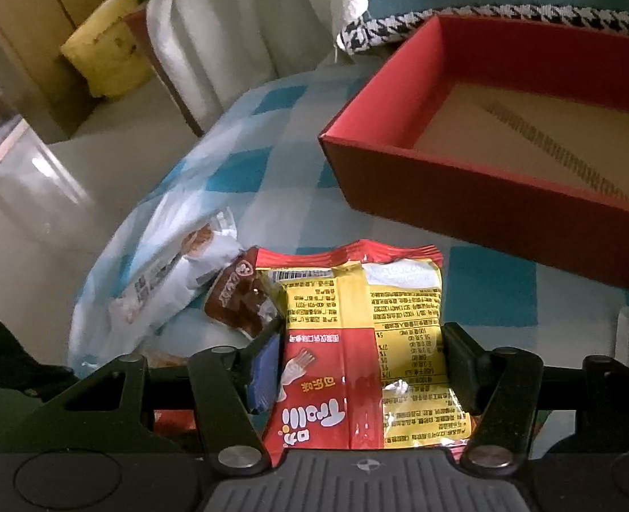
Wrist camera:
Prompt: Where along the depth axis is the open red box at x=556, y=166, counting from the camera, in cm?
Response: approximately 26.6 cm

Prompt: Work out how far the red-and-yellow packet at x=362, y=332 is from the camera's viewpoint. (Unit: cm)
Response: approximately 13.0 cm

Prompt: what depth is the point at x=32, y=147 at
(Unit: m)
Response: approximately 1.790 m

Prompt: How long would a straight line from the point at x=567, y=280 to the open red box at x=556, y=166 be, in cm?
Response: approximately 9.6 cm

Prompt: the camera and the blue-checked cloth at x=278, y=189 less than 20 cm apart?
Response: no

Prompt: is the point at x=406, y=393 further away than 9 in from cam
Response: no

